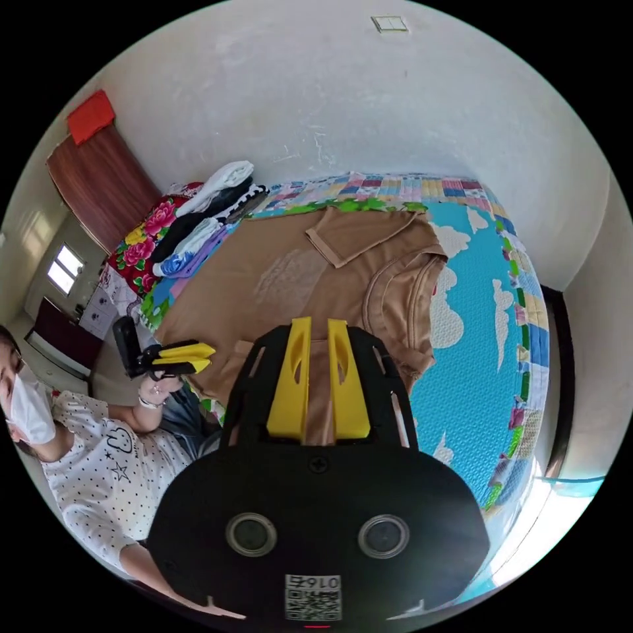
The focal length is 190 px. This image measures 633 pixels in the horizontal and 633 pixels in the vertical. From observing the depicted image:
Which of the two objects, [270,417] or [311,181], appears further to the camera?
[311,181]

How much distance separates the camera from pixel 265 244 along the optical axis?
67.0cm

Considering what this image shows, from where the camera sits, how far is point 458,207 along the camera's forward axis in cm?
45.8

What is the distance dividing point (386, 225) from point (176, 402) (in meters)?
1.157

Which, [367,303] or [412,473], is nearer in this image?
[412,473]

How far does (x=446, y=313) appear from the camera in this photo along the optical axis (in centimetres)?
31.4

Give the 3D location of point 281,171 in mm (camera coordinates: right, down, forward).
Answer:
(-240, -968, 967)

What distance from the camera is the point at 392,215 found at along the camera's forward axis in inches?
19.70

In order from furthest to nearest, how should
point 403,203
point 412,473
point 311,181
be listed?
1. point 311,181
2. point 403,203
3. point 412,473

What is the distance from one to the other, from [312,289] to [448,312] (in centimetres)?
31.2

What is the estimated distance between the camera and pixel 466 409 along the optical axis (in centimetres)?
22.3

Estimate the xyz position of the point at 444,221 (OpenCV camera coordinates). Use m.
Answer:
(0.385, -0.304, 0.442)

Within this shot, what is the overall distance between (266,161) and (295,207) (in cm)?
55.2

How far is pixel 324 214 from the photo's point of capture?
0.605 m

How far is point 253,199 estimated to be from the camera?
98.7cm

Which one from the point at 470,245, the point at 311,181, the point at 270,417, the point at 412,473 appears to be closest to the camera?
the point at 412,473

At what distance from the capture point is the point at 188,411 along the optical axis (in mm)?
733

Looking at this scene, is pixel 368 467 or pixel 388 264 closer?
pixel 368 467

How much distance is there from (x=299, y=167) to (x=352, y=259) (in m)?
0.923

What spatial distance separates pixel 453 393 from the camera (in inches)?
9.61

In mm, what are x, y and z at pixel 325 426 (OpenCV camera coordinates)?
(11, 174, 280)

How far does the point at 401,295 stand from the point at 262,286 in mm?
385

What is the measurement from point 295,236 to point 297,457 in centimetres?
68.1
